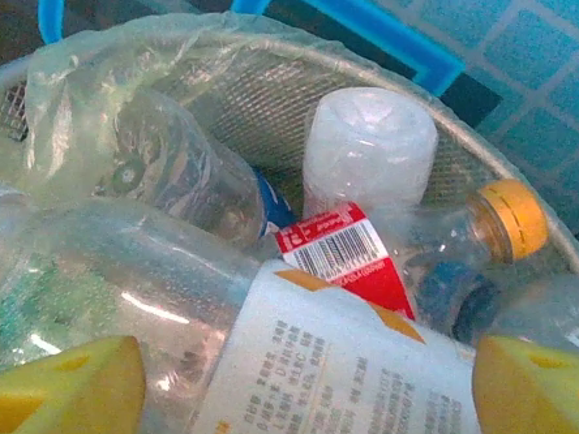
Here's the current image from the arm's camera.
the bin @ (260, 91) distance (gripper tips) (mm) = 154
